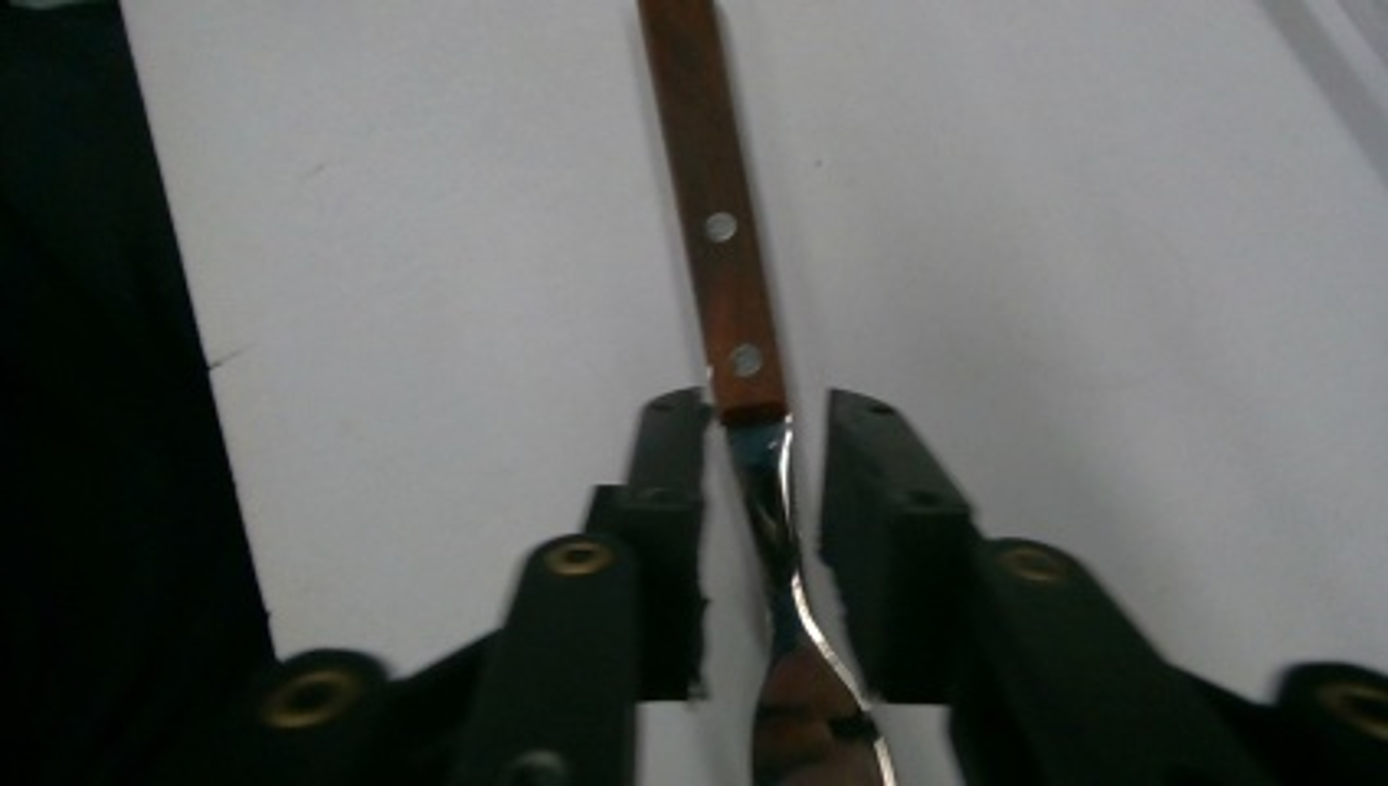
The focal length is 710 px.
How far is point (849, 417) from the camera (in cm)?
9.2
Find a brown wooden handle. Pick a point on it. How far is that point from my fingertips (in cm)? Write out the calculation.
Where the fingertips would meet: pixel (749, 434), depth: about 11.2 cm
Brown wooden handle: pixel (682, 40), depth: about 13.0 cm
Forward = object depth - fingertip depth = 13.0 - 11.2 = 1.8 cm
Right of the fingertips: about -1.1 cm
Down from the fingertips: about -7.1 cm
Straight-line distance = sqrt(forward^2 + right^2 + down^2) = sqrt(1.8^2 + (-1.1)^2 + (-7.1)^2) = 7.4 cm
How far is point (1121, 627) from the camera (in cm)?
6.0
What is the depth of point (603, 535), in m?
0.07
